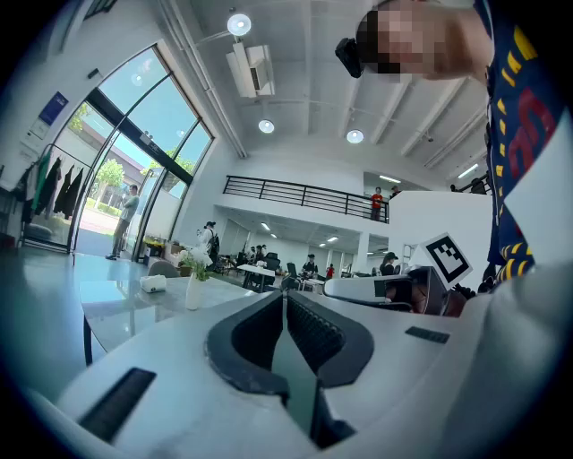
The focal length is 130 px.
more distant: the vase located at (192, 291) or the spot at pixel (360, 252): The spot at pixel (360, 252).
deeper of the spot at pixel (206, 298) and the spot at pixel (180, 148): The spot at pixel (180, 148).
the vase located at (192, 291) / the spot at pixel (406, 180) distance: 7.26 meters.
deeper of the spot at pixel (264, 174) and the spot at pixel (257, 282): The spot at pixel (264, 174).
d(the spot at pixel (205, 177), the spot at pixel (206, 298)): 4.39 meters.
